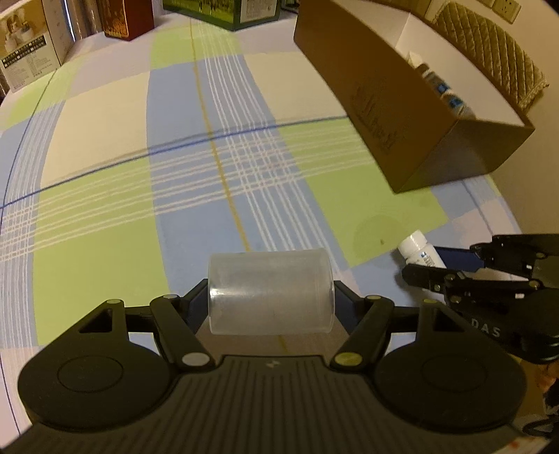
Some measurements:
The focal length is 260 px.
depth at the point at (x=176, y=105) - 10.8 inches
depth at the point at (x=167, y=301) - 3.8 inches
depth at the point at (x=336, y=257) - 8.4 inches
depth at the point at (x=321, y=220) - 9.0 inches
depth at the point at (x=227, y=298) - 5.1 inches
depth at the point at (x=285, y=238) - 8.6 inches
